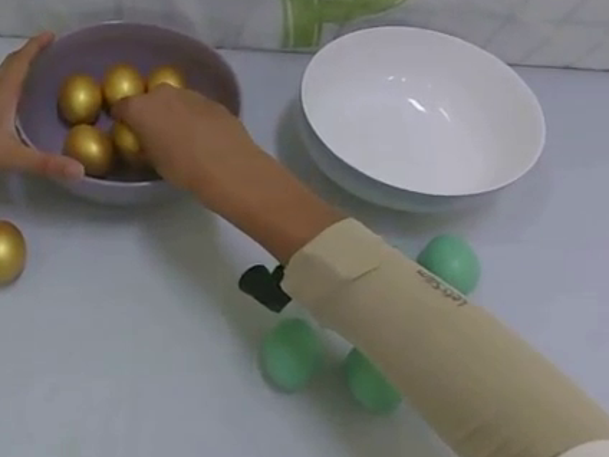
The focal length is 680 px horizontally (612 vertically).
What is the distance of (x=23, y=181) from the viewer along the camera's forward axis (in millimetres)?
581

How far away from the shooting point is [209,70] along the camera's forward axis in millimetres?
620

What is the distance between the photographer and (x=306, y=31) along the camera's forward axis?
27.59 inches

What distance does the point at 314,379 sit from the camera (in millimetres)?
545

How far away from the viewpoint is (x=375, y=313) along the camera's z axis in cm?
42.7

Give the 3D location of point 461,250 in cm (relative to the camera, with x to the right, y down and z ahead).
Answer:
(12.3, 1.8, 62.5)

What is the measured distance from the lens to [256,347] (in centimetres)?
56.3

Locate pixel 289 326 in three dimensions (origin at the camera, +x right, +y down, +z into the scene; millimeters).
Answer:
(-13, 82, 544)

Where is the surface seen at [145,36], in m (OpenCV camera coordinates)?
(-0.138, -0.192, 0.589)

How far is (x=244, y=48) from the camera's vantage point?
71.9 cm

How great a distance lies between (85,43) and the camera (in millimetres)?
590

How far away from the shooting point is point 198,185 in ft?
1.552

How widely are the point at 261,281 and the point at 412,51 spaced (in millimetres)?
287
